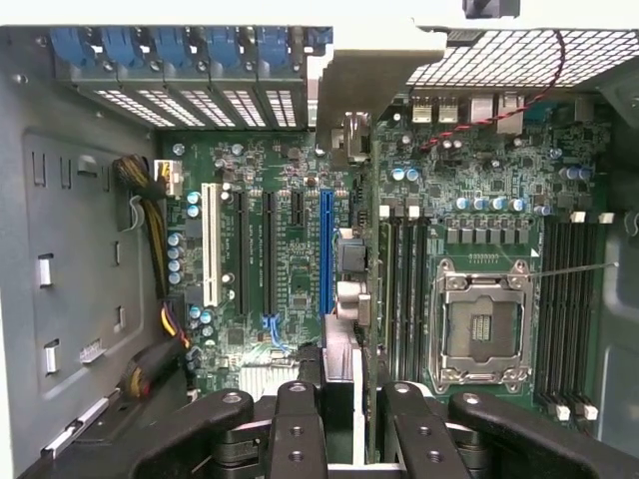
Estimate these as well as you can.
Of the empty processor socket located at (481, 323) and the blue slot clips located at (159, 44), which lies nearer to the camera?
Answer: blue slot clips
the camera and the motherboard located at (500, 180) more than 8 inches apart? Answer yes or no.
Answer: Yes.
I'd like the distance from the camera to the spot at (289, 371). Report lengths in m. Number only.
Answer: 0.290
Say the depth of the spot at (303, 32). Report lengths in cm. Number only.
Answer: 15.4
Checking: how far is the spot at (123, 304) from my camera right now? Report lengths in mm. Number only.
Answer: 234
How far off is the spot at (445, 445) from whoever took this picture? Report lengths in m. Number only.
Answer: 0.080
